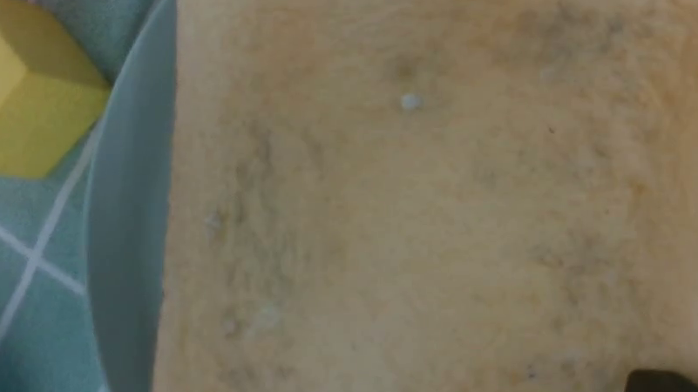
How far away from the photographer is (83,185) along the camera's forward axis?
0.238 metres

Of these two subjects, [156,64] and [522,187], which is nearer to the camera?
[522,187]

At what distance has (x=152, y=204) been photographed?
0.218m

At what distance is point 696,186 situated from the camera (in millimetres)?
111

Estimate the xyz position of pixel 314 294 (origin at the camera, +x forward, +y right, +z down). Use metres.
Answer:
(0.134, -0.006, 0.017)

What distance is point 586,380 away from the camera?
0.114 m

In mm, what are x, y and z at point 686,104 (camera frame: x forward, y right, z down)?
(113, 49, -13)

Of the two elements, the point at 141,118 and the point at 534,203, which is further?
the point at 141,118

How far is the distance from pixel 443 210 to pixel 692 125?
0.040m

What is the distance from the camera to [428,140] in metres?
0.130

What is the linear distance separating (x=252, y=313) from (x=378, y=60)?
4.9cm

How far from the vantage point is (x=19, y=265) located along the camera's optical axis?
24.3cm

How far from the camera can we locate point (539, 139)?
0.400 feet

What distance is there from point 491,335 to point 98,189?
131 mm

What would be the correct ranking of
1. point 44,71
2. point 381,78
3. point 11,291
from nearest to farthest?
1. point 381,78
2. point 44,71
3. point 11,291

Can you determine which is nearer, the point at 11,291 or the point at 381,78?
the point at 381,78

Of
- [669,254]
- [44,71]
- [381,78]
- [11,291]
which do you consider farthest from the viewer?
[11,291]

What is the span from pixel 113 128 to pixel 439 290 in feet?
0.401

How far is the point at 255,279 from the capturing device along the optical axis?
0.456 ft

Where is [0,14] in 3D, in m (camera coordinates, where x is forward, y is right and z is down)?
(0.215, -0.091, -0.047)

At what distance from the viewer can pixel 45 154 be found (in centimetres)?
23.2

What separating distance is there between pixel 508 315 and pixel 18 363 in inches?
6.87

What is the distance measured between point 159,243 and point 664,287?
0.477 ft
